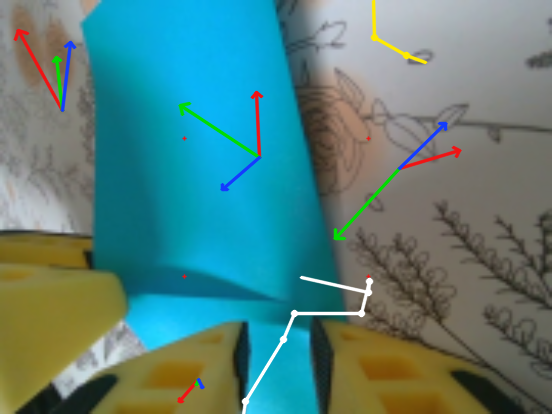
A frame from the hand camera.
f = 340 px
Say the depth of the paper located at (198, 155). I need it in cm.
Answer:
10.0 centimeters.
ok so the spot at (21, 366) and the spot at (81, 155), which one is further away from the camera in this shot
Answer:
The spot at (81, 155).
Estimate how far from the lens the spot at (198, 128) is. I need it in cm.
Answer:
9.7 centimeters.
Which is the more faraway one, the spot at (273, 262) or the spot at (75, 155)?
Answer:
The spot at (75, 155).
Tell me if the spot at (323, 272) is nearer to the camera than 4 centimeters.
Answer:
No.
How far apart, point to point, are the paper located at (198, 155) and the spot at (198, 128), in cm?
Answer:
0.8 centimeters.
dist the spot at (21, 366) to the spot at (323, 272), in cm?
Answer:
8.0 centimeters.
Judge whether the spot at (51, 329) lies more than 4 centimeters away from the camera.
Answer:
Yes.
